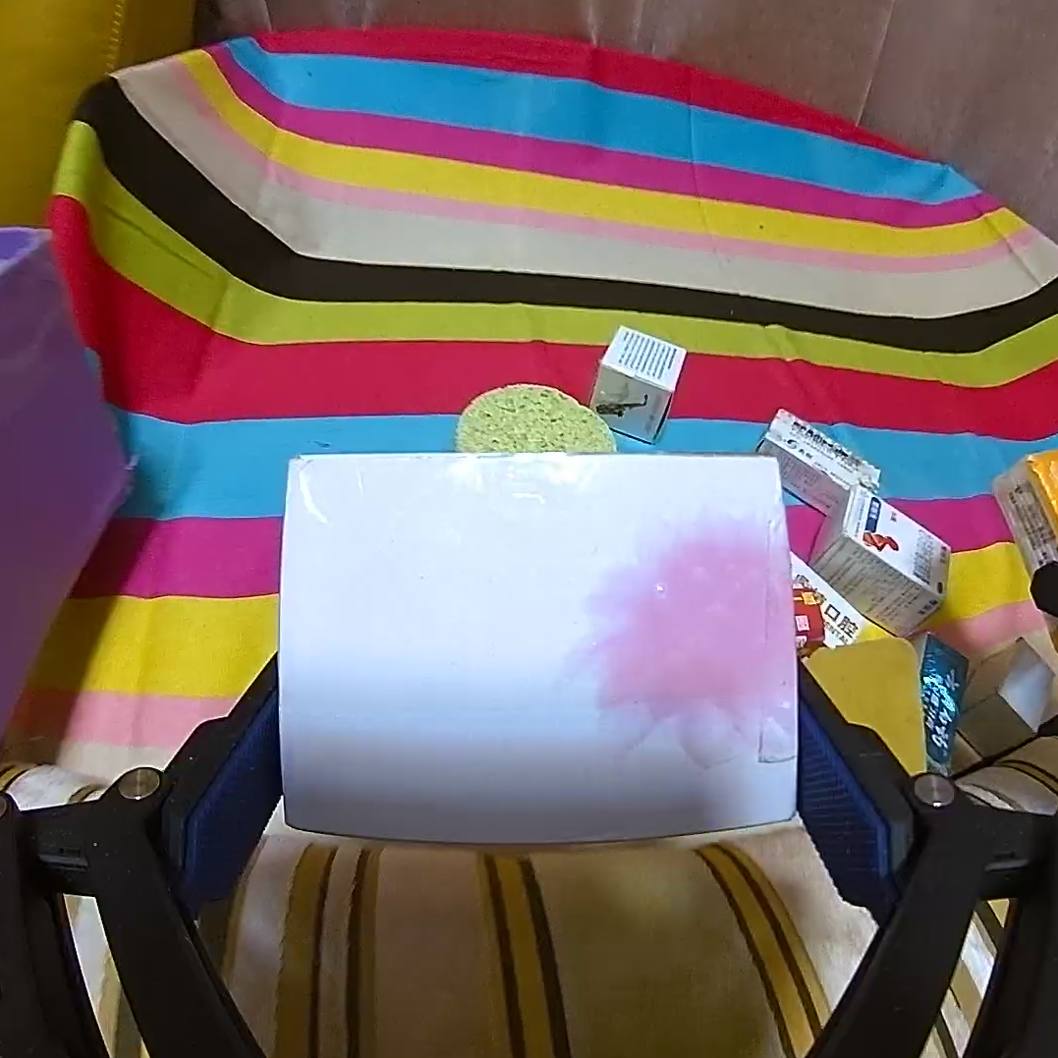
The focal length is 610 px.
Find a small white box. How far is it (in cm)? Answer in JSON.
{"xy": [638, 382], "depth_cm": 29.8}
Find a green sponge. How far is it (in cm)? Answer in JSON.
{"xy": [531, 422], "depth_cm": 29.7}
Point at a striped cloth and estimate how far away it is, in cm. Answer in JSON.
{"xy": [545, 204], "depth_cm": 46.0}
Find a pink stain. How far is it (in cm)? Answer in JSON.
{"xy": [701, 635], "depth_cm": 9.2}
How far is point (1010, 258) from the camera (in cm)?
46.5
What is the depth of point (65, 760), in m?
0.165
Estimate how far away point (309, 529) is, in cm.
9.5
